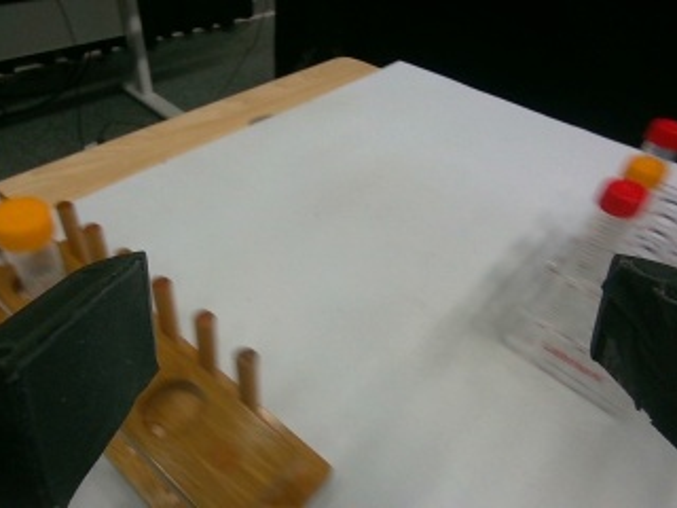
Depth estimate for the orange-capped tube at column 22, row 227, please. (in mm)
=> Approximately 165 mm.
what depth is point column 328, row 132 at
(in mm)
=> Approximately 494 mm.
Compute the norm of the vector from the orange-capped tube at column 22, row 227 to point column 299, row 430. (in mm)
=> Approximately 165 mm.
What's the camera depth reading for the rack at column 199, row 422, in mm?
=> Approximately 214 mm.
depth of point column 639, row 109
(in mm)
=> Approximately 860 mm.
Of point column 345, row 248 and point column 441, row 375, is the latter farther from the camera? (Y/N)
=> N.
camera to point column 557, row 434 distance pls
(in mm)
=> Approximately 264 mm.
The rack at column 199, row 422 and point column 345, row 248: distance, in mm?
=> Approximately 183 mm.
